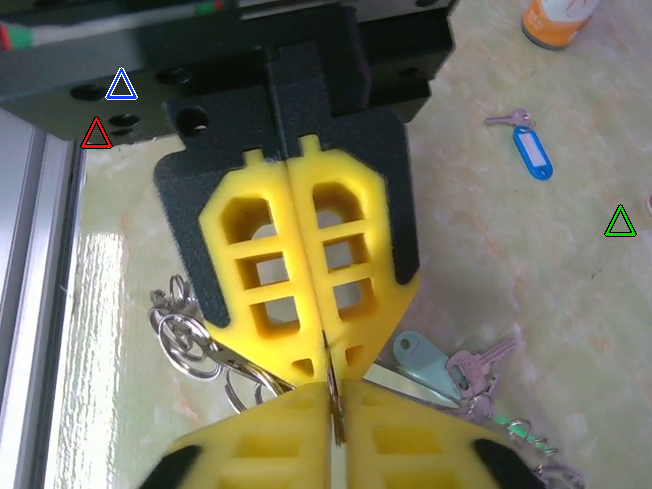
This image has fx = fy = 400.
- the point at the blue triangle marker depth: 7.4 cm
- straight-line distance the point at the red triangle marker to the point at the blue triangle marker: 2.3 cm
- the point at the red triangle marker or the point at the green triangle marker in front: The point at the red triangle marker
